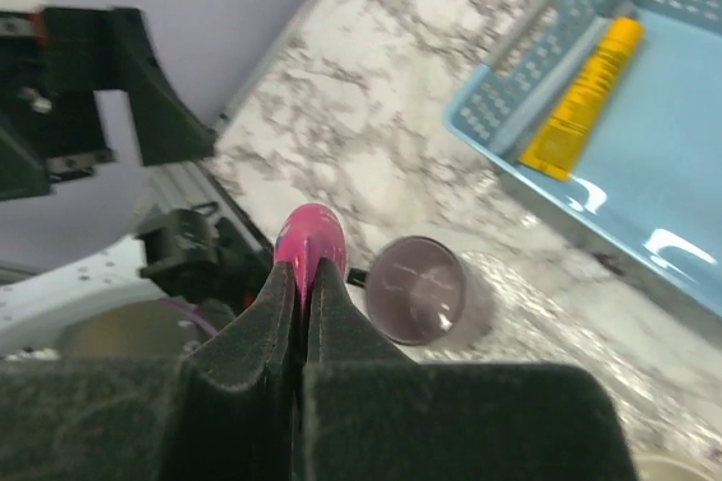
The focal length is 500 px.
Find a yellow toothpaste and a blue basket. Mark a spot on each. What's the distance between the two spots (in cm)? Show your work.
Yellow toothpaste: pixel (552, 154), depth ≈ 45.1 cm
Blue basket: pixel (651, 183), depth ≈ 40.7 cm
Gap in the image plane ≈ 6.9 cm
Depth gap = 45.1 - 40.7 = 4.4 cm
Straight-line distance = sqrt(gap in the image plane^2 + depth gap^2) = sqrt(6.9^2 + 4.4^2) = 8.2 cm
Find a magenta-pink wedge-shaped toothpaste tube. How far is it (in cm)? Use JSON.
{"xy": [308, 243], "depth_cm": 13.8}
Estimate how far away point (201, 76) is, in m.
0.76
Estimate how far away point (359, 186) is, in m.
0.58
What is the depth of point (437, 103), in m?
0.55
